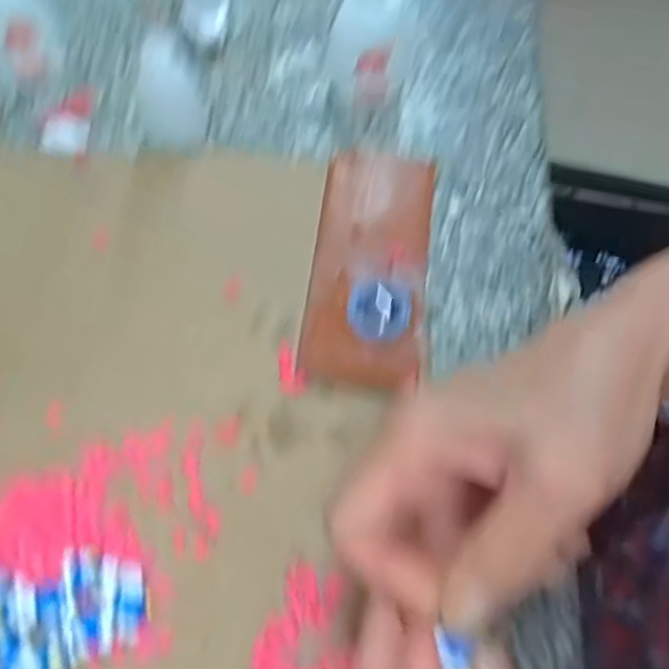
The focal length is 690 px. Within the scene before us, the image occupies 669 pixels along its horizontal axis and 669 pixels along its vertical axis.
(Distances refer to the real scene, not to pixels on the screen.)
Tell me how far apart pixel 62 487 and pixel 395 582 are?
0.16 m

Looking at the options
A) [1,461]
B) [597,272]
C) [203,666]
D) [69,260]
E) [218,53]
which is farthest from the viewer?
[597,272]

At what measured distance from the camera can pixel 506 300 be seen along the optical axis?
0.35 m

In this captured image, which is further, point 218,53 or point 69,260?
point 218,53

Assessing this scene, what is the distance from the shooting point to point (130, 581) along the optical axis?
278mm

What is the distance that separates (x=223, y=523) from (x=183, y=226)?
0.16 metres

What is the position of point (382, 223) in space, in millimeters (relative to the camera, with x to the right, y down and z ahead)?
(25, -59, 367)

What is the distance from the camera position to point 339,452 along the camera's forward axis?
312 mm

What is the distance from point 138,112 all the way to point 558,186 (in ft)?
2.28

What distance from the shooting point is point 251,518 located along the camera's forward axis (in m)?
0.29

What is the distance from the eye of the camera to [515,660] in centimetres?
27.9

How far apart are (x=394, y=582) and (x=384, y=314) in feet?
0.47

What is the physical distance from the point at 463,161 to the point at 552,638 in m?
0.25

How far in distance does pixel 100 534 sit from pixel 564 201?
82.8 centimetres

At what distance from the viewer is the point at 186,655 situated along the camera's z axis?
272mm

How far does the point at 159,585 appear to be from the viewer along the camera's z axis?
0.28 m

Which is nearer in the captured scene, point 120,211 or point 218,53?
point 120,211

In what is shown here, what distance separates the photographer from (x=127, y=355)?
0.37 metres

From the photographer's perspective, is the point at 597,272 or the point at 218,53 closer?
the point at 218,53

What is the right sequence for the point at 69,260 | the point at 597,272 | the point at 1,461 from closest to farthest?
the point at 1,461, the point at 69,260, the point at 597,272

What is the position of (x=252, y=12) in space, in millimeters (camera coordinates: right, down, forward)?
(-53, -206, 441)

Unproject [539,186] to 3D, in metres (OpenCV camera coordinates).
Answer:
(0.115, -0.083, 0.386)

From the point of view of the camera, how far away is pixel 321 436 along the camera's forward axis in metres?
0.32
